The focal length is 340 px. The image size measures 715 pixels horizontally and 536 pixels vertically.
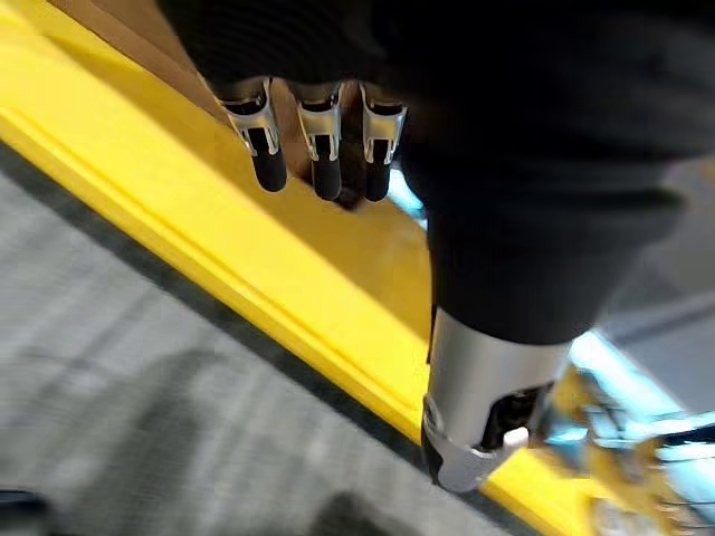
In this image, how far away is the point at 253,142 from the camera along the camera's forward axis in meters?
0.153

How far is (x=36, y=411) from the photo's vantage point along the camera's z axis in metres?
0.379

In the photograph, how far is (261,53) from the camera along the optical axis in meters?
0.070

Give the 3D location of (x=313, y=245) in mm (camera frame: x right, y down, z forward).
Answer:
(-75, -46, 465)

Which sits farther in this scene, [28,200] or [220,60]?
[28,200]

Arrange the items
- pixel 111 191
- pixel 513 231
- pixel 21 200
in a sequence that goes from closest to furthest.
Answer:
pixel 513 231 < pixel 111 191 < pixel 21 200

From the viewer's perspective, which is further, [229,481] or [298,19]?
[229,481]

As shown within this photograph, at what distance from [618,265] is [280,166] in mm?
154

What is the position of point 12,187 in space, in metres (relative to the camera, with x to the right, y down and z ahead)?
(-0.504, -0.129, 0.475)

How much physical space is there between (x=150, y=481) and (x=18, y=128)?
408 mm

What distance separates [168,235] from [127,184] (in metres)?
0.067

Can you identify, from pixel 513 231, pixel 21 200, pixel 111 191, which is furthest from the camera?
pixel 21 200

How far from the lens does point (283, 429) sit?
532 mm

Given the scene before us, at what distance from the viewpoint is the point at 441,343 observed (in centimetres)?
8.3

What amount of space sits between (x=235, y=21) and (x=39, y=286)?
21.72 inches

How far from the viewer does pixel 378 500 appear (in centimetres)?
55.7

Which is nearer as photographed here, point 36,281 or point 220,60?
point 220,60

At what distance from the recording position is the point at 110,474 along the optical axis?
1.285 feet

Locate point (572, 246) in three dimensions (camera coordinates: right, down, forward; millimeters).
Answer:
(34, -5, 56)

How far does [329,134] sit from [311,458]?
52.0cm

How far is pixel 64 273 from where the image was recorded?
18.24 inches

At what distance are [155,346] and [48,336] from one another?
0.385 feet

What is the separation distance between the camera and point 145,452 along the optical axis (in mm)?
421
